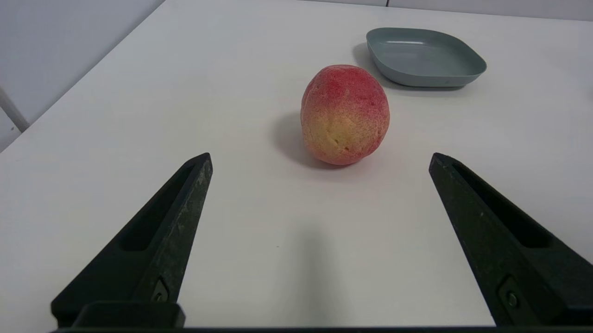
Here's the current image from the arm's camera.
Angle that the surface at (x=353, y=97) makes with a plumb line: 53 degrees
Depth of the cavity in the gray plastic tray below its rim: 2.0 centimetres
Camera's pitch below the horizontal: 45 degrees
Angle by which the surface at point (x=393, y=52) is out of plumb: 80 degrees
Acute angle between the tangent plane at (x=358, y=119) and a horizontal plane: 57 degrees
